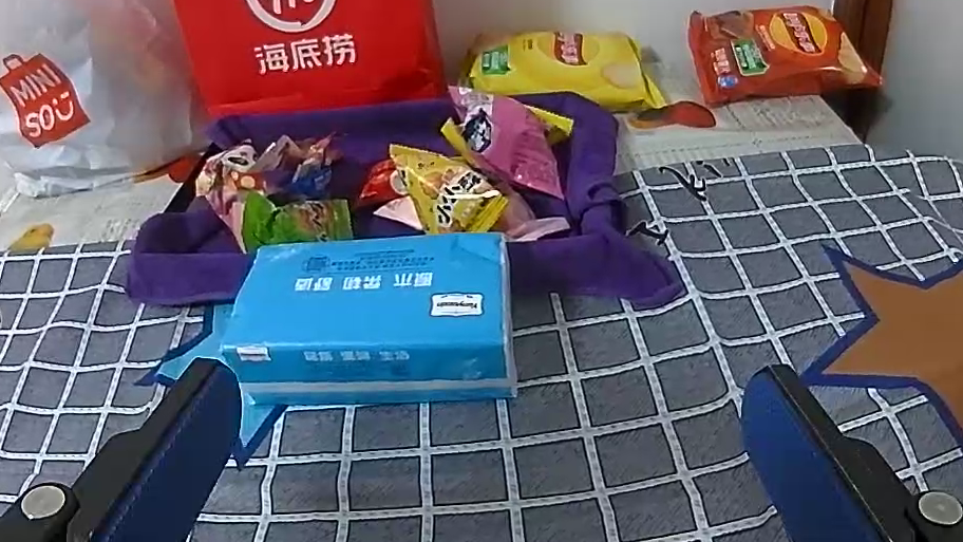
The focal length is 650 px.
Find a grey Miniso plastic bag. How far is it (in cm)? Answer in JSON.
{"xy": [24, 40], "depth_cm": 46.7}
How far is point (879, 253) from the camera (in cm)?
40.7
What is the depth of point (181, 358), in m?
0.386
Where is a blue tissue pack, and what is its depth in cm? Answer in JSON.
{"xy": [373, 320], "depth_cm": 33.0}
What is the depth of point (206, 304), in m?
0.426
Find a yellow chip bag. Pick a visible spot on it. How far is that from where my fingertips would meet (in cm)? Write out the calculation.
Where the fingertips would meet: pixel (498, 367), depth ≈ 12.9 cm
Yellow chip bag: pixel (563, 66), depth ≈ 59.9 cm
Ahead = object depth − fingertip depth = 59.9 − 12.9 = 47.0 cm
Right of the fingertips ≈ 6.4 cm
Down from the fingertips ≈ -15.0 cm
Distance = √(ahead² + right² + down²) = √(47.0² + 6.4² + (-15.0)²) = 49.7 cm
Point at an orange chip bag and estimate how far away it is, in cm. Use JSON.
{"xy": [779, 51], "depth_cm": 60.1}
